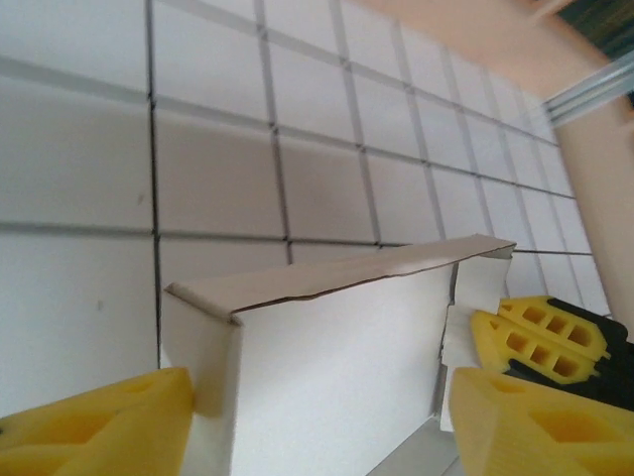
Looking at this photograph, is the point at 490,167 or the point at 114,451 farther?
the point at 490,167

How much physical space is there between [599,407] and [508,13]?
590mm

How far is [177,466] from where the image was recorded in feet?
0.28

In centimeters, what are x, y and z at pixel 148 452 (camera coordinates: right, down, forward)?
(-3.1, 3.9, 7.2)

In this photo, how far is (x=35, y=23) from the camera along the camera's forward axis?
0.819ft

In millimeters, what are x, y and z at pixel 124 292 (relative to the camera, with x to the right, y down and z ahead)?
(-114, 32, 234)

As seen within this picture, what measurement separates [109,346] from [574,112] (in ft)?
2.70

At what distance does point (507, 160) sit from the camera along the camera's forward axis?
1.895 feet

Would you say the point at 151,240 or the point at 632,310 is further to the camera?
the point at 632,310

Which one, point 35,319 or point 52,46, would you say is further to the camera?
point 52,46

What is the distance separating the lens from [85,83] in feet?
0.84

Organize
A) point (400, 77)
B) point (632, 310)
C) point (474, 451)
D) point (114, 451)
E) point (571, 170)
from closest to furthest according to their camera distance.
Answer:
point (114, 451), point (474, 451), point (400, 77), point (632, 310), point (571, 170)

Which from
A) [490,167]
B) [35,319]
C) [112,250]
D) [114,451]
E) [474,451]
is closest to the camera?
[114,451]

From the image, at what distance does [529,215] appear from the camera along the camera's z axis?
0.57m

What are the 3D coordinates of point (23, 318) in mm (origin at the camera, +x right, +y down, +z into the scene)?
(-151, 41, 203)

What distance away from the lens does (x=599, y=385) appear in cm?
19.0

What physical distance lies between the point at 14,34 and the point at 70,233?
0.422 ft

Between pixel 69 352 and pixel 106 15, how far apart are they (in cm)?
22.9

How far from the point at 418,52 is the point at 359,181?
0.25m

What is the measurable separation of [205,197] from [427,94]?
1.133ft

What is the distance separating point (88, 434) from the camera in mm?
71

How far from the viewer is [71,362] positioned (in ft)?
0.68

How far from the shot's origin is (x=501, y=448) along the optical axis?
0.228 feet
